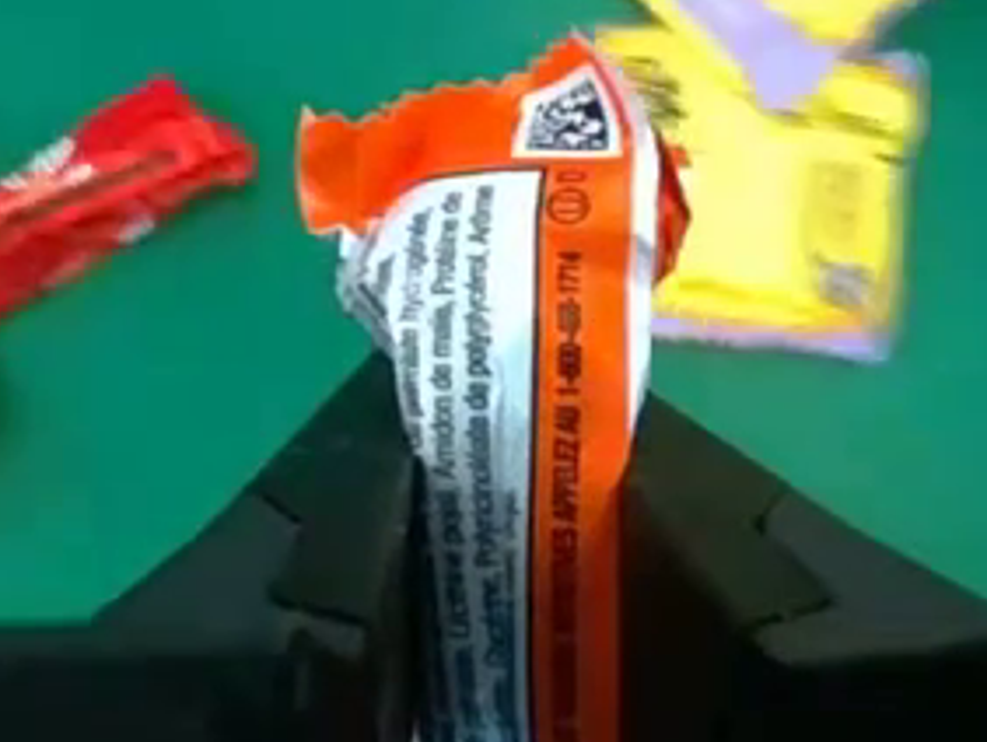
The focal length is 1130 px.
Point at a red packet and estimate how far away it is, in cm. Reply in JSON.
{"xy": [148, 152], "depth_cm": 27.7}
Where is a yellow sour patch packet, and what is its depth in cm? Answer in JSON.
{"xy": [796, 173], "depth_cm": 26.9}
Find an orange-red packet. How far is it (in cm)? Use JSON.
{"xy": [491, 190], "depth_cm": 8.8}
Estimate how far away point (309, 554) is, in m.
0.07
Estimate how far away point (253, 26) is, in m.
0.30
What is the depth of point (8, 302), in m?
0.29
